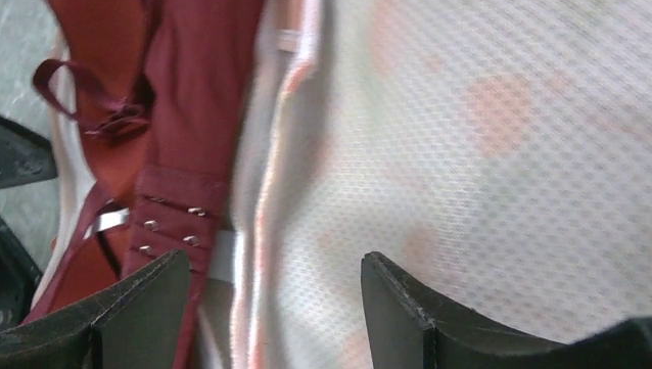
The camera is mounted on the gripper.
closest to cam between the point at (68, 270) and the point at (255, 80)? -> the point at (255, 80)
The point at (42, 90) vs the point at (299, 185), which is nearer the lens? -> the point at (299, 185)
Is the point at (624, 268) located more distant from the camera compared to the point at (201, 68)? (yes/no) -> no
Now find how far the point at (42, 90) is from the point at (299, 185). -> 155 mm
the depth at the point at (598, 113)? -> 133 mm
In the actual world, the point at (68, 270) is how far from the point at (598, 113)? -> 250 mm
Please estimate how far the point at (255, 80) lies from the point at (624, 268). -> 141 mm
